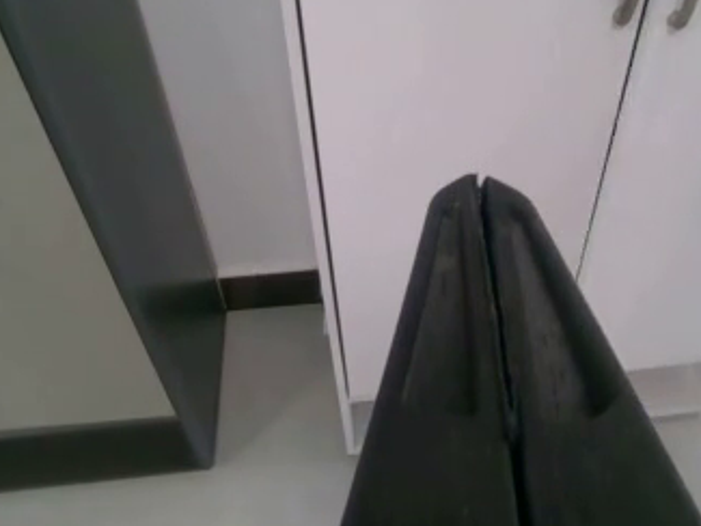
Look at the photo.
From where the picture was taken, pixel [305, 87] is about 50.2cm away.
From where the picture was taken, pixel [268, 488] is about 94.4cm away.
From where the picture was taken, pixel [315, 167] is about 55.9cm away.
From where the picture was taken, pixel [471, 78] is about 50.9cm away.
